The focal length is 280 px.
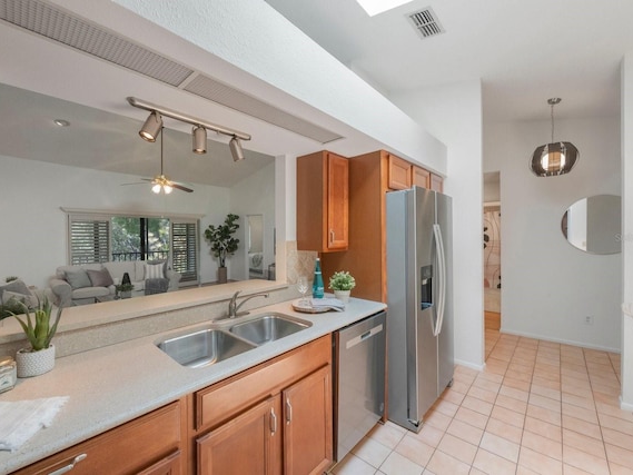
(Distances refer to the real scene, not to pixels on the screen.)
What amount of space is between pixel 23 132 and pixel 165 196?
9.21 feet

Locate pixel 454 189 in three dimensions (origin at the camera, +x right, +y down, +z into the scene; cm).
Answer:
(144, -50, 307)

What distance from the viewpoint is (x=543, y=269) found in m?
3.87

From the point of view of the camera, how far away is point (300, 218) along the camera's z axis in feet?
7.53

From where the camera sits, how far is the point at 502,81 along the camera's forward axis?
2.91m

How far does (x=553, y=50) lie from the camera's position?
241cm

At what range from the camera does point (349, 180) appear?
2.32 metres

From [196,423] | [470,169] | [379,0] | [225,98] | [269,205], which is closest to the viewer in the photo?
[196,423]

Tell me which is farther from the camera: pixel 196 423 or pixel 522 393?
pixel 522 393

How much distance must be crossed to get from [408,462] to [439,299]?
42.9 inches

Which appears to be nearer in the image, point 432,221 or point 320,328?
point 320,328

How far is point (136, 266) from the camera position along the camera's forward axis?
6.11m

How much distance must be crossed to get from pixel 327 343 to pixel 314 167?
1274 millimetres

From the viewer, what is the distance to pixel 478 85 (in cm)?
293

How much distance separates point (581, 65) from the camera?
2583 mm

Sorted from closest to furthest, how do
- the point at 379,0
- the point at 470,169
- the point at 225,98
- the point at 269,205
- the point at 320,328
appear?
1. the point at 225,98
2. the point at 320,328
3. the point at 379,0
4. the point at 470,169
5. the point at 269,205

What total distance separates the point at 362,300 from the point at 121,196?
611 centimetres

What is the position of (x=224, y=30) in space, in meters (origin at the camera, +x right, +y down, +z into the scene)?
(-0.33, -0.74, 0.99)

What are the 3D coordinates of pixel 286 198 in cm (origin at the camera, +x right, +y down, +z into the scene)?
(-25, -32, 229)

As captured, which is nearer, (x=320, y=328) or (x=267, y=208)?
(x=320, y=328)

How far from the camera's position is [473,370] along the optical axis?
9.63 ft

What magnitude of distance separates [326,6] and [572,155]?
9.58 ft

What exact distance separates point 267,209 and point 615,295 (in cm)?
606
